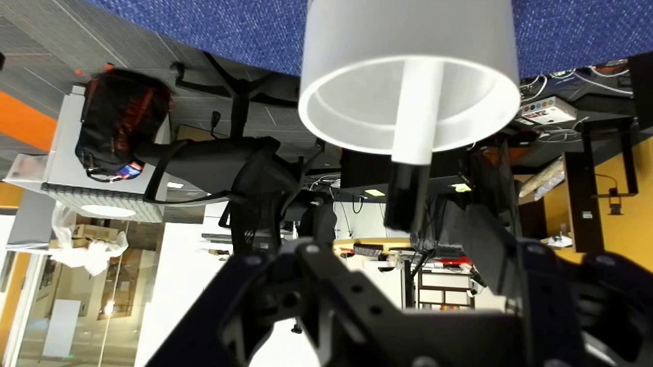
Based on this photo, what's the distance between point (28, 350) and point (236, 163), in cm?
~455.6 cm

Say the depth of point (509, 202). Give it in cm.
~198.9 cm

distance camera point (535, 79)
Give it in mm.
~1631 mm

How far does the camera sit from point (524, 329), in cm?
~8.0 cm

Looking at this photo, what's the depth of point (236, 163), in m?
~1.367 m

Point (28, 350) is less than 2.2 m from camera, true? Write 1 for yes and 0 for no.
0

